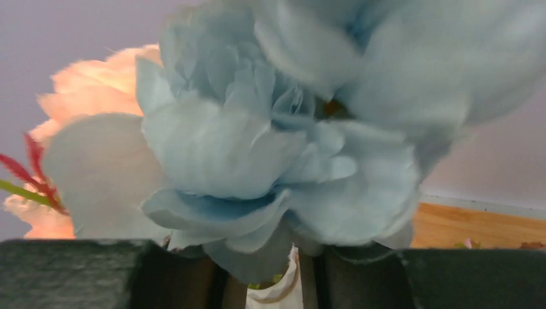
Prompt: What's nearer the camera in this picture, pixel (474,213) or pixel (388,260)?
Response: Pixel (388,260)

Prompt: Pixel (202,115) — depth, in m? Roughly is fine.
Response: Around 0.06 meters

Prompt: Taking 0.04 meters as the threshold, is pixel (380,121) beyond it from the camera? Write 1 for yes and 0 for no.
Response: 1

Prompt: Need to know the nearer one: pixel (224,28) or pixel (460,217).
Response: Pixel (224,28)

